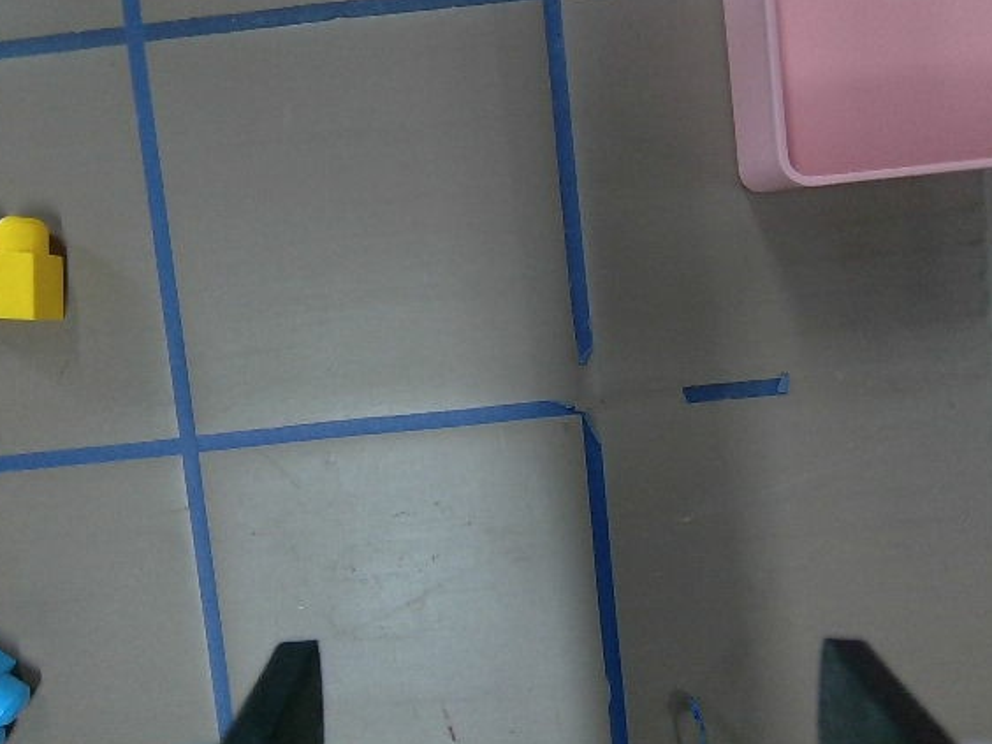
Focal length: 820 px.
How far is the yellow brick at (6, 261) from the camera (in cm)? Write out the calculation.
Physical size ~ 5.8 cm
Endpoints: (6, 217), (6, 319)
Size in pixels = 319 - 217 = 102 px
Depth = focal length * physical size / size in pixels = 820 * 5.8 / 102 = 46.6 cm
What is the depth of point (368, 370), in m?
0.482
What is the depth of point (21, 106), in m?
0.474
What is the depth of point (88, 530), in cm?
49.3
